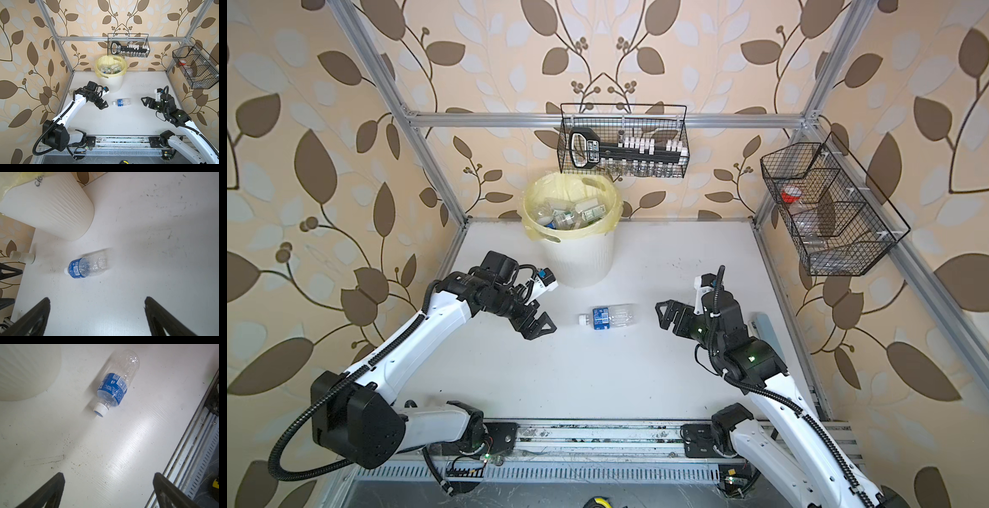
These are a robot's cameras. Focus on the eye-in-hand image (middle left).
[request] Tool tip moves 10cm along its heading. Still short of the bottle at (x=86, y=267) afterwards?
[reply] Yes
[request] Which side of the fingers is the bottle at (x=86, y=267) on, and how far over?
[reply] Left 3.3cm
